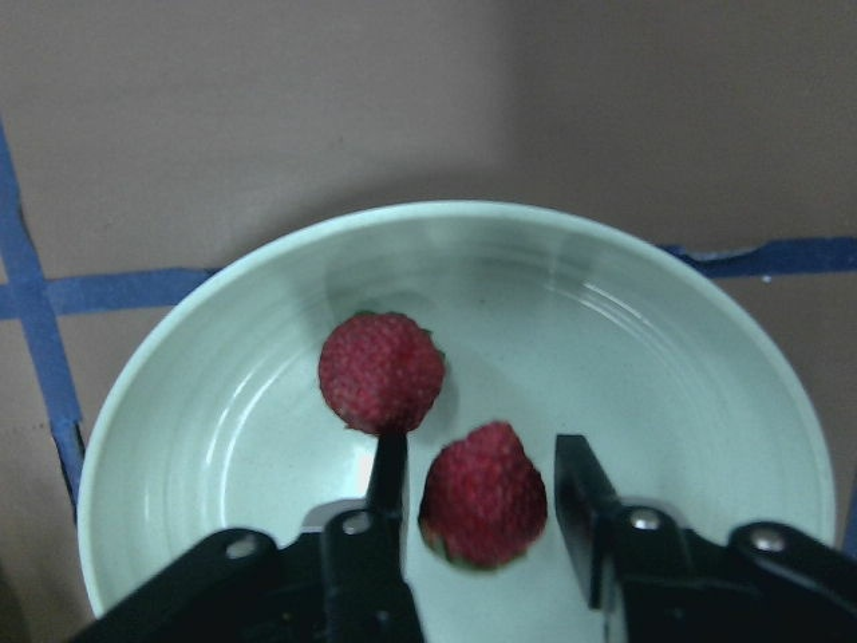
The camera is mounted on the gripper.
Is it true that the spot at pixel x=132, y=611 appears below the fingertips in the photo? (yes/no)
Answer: Yes.
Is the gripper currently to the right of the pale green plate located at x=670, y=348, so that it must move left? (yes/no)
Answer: No.
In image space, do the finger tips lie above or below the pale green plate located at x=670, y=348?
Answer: Below.
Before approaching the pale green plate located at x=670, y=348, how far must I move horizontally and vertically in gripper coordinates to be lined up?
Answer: 4.7cm right, then 3.1cm up.
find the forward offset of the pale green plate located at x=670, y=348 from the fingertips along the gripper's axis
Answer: Roughly 0.6cm.
